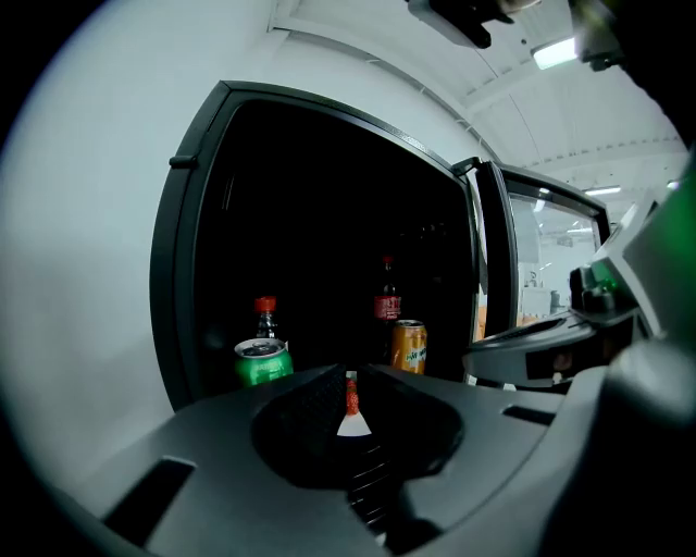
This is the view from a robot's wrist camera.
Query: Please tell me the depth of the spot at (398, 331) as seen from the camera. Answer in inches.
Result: 10.4in
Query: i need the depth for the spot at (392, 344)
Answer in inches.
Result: 10.7in
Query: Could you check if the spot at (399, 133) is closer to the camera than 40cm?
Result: Yes
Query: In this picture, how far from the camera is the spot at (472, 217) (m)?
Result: 0.230m
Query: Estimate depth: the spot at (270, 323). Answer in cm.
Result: 21.2cm
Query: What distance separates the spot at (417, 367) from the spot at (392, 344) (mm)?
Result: 58mm
